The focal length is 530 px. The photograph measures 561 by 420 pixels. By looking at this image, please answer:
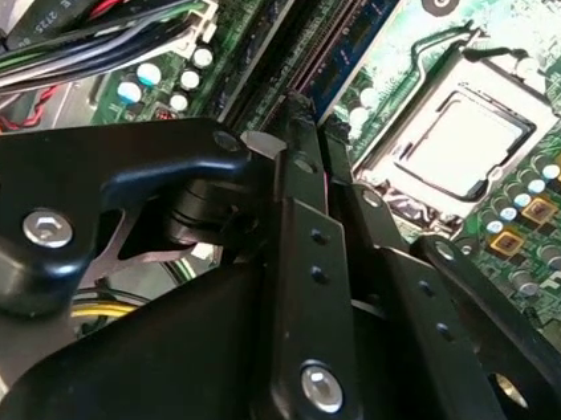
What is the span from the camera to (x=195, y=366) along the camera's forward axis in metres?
0.069

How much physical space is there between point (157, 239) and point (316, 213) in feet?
0.113

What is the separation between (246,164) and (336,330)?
0.048m

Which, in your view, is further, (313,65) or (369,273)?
(313,65)

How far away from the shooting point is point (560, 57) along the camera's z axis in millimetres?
170

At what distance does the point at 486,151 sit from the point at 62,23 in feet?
0.470

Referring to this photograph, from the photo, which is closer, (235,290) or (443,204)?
(235,290)

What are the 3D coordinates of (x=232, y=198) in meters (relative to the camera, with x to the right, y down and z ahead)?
(-0.010, -0.003, 0.111)

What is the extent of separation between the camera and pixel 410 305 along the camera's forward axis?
0.089 meters

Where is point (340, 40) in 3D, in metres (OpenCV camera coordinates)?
(0.019, -0.053, 0.161)

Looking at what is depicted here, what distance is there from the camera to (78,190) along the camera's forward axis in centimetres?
8.0

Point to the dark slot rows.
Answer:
(353, 3)

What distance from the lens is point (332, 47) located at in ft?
0.532

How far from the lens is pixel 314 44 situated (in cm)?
16.1

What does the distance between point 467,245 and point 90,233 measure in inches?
6.91

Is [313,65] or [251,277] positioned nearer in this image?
[251,277]

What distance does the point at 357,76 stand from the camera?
0.562ft

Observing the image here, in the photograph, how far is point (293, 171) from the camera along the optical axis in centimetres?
12.0
